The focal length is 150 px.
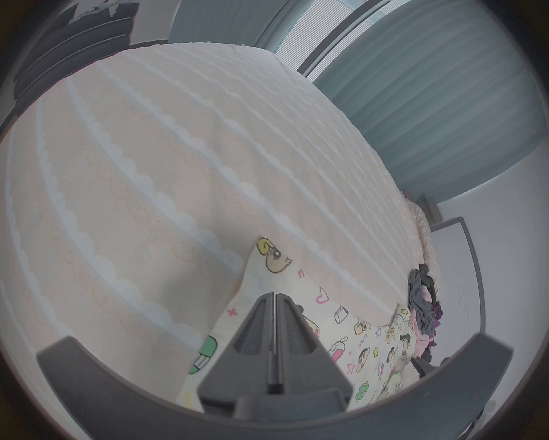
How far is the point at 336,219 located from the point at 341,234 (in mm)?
27

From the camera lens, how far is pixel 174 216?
0.393ft

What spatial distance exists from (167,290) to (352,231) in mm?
299

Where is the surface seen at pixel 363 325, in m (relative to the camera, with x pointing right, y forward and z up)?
(0.154, 0.200, -0.181)

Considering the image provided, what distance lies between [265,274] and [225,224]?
6.4 centimetres

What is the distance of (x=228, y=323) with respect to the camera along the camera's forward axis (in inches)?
4.29

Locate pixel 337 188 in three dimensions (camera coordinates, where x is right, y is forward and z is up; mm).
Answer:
(136, 301, 67)

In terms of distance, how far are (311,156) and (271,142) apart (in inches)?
3.81

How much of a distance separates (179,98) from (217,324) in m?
0.292

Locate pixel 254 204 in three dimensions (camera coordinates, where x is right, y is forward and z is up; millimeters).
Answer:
(-22, 171, 18)

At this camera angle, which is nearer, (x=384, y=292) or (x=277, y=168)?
(x=277, y=168)

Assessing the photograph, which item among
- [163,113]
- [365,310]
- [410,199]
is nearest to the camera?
[163,113]

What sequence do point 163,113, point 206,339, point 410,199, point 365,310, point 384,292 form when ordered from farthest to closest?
point 410,199, point 384,292, point 365,310, point 163,113, point 206,339

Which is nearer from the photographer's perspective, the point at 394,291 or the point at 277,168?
the point at 277,168

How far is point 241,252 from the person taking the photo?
0.468ft

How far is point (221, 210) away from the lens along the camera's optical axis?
0.482ft

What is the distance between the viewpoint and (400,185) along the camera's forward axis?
1220mm

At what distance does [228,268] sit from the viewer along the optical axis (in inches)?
5.13

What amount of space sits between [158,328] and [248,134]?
25.7cm

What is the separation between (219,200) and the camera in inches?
5.86

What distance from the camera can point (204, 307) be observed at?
0.108m

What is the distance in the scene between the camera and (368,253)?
11.27 inches

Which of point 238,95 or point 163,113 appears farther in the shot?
point 238,95
